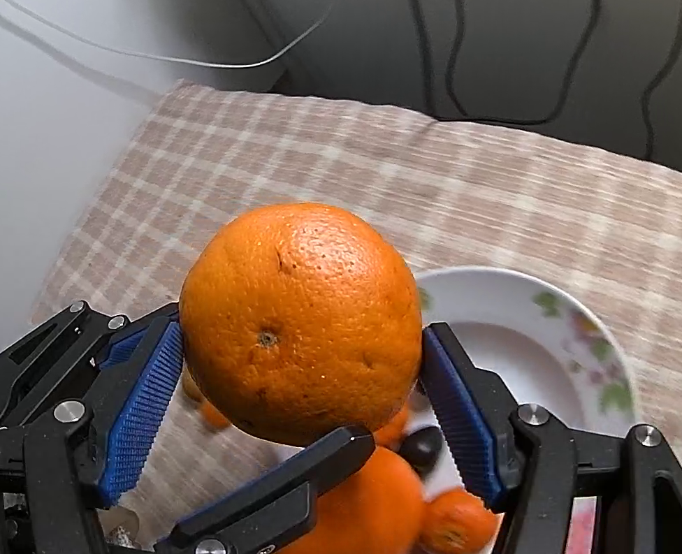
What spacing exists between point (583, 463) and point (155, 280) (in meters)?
0.327

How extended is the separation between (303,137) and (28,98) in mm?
283

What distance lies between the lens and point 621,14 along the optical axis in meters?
0.242

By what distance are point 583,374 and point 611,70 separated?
28.5 cm

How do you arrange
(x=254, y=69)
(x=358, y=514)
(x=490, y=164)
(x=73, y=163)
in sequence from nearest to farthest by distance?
(x=358, y=514) < (x=490, y=164) < (x=73, y=163) < (x=254, y=69)

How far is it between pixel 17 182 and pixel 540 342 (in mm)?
464

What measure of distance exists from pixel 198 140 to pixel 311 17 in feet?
0.706

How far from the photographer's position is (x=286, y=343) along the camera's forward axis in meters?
0.102

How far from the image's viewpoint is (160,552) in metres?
0.080

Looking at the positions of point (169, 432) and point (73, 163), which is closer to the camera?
point (169, 432)

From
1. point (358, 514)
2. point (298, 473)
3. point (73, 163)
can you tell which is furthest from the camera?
point (73, 163)

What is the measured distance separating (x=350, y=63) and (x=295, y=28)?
0.278ft

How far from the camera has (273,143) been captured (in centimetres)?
34.1

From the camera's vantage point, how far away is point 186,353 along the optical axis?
0.116 m

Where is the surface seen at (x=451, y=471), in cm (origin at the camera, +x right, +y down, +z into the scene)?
(5.8, 10.1, 20.0)

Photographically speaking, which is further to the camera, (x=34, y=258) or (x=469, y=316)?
(x=34, y=258)

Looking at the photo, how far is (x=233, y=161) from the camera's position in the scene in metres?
0.352

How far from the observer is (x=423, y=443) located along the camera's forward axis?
19.2 cm

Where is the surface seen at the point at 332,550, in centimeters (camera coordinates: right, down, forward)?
(0.0, 10.3, 13.7)

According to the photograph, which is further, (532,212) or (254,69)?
(254,69)

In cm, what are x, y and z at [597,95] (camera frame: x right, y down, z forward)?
(25.1, -16.0, 33.0)

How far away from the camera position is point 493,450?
7.7cm

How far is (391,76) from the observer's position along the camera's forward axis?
47.2 centimetres
